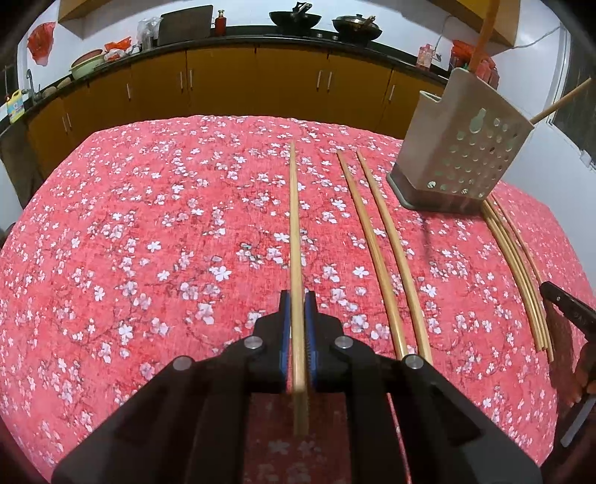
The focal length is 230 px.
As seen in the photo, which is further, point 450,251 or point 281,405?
point 450,251

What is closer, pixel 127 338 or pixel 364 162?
pixel 127 338

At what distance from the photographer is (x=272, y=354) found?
2.77 inches

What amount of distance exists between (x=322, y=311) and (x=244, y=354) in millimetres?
70

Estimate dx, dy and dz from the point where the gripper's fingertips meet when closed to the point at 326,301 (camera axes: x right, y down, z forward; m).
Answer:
(0.018, 0.001, 0.004)

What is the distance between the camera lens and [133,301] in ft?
0.37

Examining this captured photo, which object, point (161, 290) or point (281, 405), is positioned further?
point (161, 290)

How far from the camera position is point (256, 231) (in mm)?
162

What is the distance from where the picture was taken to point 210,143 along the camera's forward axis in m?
0.24

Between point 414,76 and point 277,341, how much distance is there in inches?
60.12

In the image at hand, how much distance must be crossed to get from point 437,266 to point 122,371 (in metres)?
0.23

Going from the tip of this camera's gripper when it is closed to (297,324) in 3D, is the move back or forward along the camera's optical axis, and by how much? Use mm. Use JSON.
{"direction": "back", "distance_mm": 28}

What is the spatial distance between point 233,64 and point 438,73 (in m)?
1.69

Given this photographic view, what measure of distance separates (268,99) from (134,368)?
1342 millimetres

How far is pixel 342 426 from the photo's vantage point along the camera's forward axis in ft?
0.29

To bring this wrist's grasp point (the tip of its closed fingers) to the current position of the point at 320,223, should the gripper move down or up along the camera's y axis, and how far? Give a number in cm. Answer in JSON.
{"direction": "up", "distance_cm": 5.0}

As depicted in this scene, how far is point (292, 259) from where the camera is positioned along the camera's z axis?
14.3cm

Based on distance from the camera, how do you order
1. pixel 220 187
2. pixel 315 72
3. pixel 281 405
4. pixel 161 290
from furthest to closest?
pixel 315 72, pixel 220 187, pixel 161 290, pixel 281 405

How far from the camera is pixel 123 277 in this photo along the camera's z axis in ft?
0.40

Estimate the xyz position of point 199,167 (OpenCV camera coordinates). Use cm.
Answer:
(-9.7, -7.5, 20.5)

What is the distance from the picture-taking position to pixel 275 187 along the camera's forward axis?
19.7 centimetres

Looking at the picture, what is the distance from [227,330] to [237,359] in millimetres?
54

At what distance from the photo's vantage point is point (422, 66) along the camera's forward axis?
120.3cm

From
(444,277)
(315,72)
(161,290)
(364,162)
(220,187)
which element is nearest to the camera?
(161,290)

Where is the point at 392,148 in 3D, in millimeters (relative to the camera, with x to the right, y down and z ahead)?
(135, -135, 287)

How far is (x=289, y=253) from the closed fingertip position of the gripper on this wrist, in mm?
33

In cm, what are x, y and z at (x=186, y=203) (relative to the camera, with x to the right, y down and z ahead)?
(-9.2, -3.3, 17.2)
